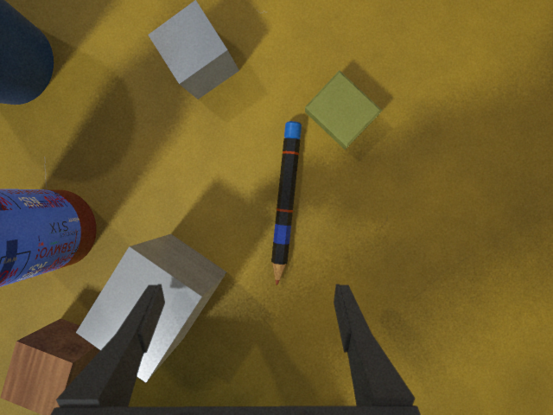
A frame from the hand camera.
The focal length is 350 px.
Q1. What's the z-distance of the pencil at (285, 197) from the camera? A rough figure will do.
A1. 8 inches

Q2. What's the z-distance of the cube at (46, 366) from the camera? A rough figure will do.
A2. 7 inches

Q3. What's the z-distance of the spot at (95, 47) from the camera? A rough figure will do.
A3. 8 inches

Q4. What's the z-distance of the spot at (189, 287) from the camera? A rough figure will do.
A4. 6 inches

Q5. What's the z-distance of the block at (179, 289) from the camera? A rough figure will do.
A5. 6 inches

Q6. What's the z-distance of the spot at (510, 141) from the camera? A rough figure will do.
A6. 8 inches

